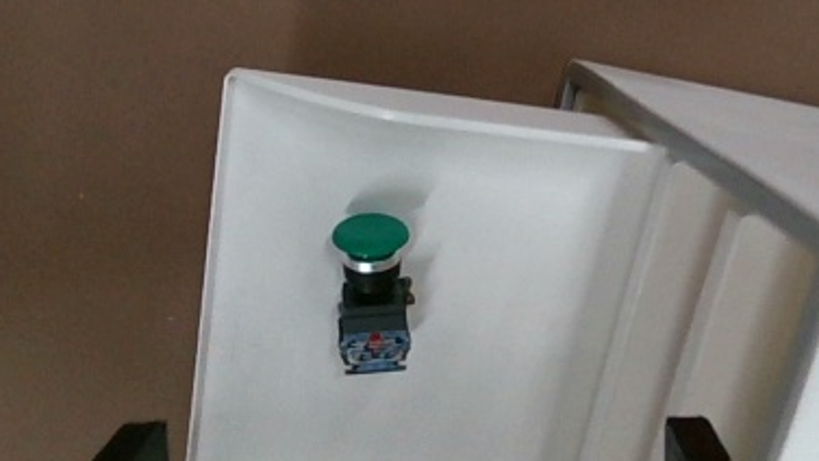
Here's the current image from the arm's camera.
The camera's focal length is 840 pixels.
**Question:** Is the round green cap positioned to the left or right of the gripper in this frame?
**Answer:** left

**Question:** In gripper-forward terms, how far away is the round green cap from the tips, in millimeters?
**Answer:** 255

